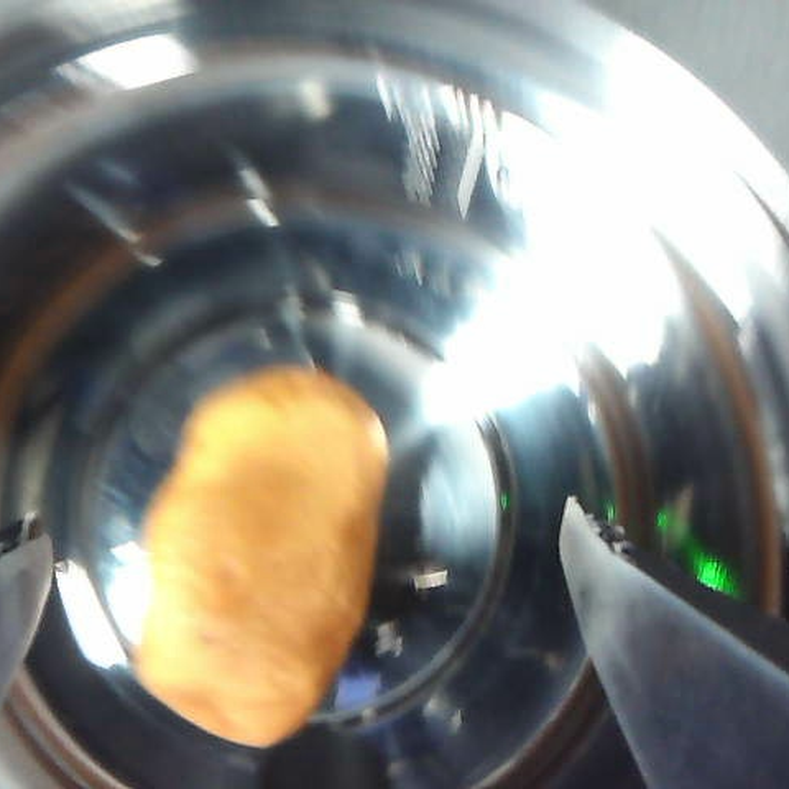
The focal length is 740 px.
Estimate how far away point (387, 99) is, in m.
0.17
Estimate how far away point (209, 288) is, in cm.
23.5
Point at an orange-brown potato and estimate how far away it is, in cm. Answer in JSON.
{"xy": [263, 513], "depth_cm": 15.7}
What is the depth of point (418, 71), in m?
0.16
